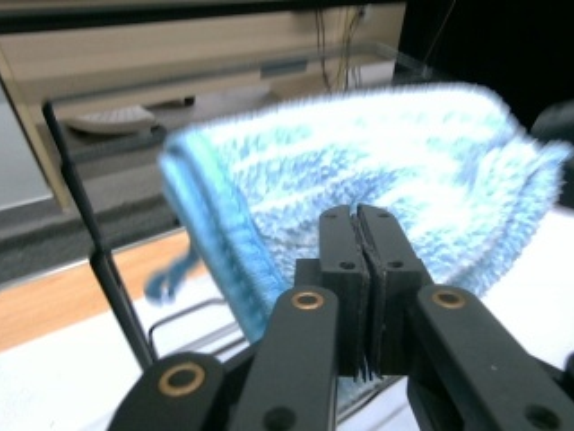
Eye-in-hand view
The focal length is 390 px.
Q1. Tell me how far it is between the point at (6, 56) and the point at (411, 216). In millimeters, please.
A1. 1335 mm

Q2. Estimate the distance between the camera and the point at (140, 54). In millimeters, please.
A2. 1265 mm

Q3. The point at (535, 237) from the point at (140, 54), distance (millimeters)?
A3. 1228 mm

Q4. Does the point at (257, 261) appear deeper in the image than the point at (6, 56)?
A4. no

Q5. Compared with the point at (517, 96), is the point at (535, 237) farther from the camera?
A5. no

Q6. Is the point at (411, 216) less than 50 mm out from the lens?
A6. no

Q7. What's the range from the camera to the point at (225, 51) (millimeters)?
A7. 1392 mm

